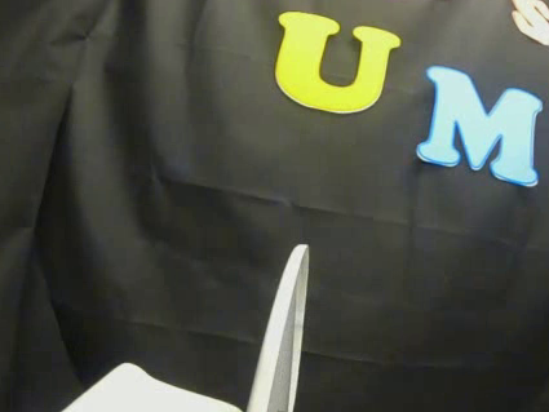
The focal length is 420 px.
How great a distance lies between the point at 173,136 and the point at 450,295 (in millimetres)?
832

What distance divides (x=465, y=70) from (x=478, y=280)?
2.243 ft

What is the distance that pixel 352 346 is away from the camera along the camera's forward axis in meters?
0.976

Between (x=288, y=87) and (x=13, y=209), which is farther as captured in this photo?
(x=288, y=87)

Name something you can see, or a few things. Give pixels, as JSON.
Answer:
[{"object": "white toilet lid", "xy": [283, 341]}]

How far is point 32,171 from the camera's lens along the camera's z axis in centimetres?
91.7

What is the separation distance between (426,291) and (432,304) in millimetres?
42

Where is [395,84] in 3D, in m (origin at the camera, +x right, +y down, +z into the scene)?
(0.321, -0.383, 1.070)

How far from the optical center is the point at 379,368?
974 mm

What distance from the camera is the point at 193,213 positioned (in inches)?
39.82

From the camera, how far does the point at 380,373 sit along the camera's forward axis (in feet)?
3.195

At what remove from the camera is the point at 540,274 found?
3.320 feet

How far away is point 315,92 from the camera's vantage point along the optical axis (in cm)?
105.9

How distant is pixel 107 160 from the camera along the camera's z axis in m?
1.001

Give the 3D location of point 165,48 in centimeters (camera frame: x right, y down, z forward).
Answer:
(-28.8, -48.8, 103.6)

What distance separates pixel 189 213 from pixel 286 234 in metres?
0.241

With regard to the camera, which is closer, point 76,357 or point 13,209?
point 13,209

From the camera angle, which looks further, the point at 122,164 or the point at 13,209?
the point at 122,164
